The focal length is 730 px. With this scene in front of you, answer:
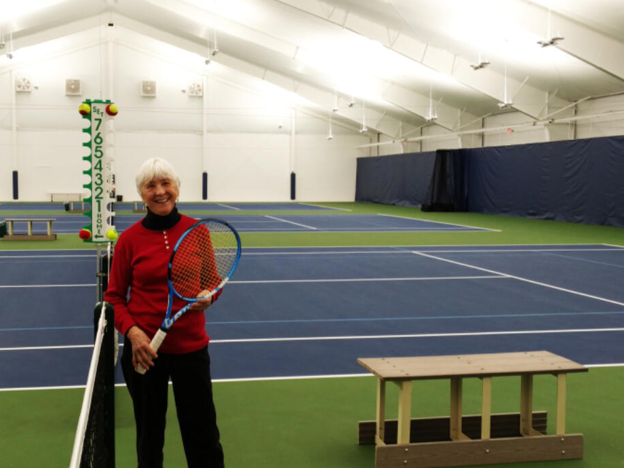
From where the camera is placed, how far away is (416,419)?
410cm

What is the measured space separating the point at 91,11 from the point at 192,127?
833 centimetres

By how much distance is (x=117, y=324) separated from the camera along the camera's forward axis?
3019 mm

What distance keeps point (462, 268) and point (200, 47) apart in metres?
24.8

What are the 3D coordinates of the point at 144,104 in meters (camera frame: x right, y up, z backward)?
(-8.47, 6.52, -36.58)

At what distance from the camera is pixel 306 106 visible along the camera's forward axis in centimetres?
3912

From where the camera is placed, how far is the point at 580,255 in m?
14.0

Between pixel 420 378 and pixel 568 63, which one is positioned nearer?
pixel 420 378

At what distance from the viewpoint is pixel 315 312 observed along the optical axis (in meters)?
8.24

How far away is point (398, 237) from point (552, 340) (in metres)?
10.9

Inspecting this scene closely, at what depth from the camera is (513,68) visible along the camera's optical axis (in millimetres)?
23113

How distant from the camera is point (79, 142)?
119ft

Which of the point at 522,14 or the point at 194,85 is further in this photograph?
the point at 194,85

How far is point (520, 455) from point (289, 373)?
2.15 metres

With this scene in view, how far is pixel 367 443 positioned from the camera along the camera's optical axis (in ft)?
13.9

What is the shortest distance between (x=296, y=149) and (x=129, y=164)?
900 cm

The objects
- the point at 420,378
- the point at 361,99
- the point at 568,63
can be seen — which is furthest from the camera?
the point at 361,99

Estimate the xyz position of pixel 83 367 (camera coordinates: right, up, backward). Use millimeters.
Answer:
(-1841, -1077, -5814)

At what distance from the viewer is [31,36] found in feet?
105

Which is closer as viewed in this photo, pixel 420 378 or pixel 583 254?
pixel 420 378

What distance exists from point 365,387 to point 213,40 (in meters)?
28.3

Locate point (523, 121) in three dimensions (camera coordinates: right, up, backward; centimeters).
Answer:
(790, 422, -2738)

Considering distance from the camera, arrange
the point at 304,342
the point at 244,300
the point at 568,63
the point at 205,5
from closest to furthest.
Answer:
the point at 304,342, the point at 244,300, the point at 568,63, the point at 205,5
